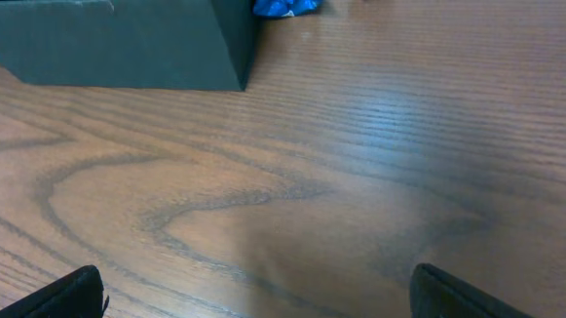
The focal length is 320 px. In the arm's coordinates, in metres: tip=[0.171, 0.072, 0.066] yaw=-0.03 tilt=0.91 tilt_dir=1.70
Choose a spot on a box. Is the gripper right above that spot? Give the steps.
Box: pixel (172, 44)
Going straight down, the gripper lands at: (281, 308)
Gap right in the picture ~ -0.055 m
Gap up in the picture ~ 0.146 m
Picture right, in the arm's axes = (cos(yaw), sin(yaw)) = (cos(-0.03), sin(-0.03)) = (1.000, -0.030)
Picture up, in the arm's axes = (-sin(yaw), cos(yaw)) = (0.030, 1.000)
Move = gap right * picture right + gap up * picture up = -0.055 * (1.000, -0.030) + 0.146 * (0.030, 1.000) = (-0.051, 0.148) m
New position = tip + move = (0.171, 0.072) + (-0.051, 0.148) = (0.120, 0.220) m
Length of the move = sqrt((-0.051)**2 + 0.148**2) = 0.157 m
Lined up (within 0.02 m)? 0.157 >= 0.02, so no
